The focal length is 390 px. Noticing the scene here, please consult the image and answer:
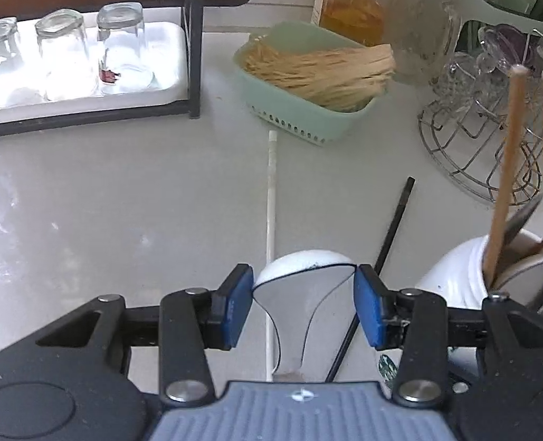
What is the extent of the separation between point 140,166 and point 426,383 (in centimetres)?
32.3

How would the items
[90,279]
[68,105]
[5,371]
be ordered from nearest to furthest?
[5,371] < [90,279] < [68,105]

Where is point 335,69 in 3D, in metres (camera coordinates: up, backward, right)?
(0.139, -0.347, 0.058)

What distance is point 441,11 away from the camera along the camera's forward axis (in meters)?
0.416

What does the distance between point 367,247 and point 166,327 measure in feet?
0.856

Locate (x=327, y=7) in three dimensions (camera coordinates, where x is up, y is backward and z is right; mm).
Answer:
(240, -401, 61)

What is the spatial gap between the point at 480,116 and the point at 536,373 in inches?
18.76

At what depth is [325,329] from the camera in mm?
278

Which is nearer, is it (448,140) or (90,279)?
(90,279)

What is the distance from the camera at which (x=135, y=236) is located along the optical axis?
30.2 cm

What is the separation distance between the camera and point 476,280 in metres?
0.164

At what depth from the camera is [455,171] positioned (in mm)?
379

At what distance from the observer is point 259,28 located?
1.620 feet

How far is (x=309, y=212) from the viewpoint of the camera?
13.29 inches

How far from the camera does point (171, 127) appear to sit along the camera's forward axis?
373 mm

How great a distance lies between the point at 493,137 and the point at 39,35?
52.8 centimetres

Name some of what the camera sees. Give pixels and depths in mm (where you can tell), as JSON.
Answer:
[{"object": "green basket", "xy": [305, 120], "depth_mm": 345}, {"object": "pale counter", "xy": [94, 220], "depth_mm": 303}, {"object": "black chopstick", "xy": [393, 223], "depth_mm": 339}, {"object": "white spoon", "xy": [300, 272]}, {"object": "white chopstick", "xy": [272, 188], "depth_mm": 347}]
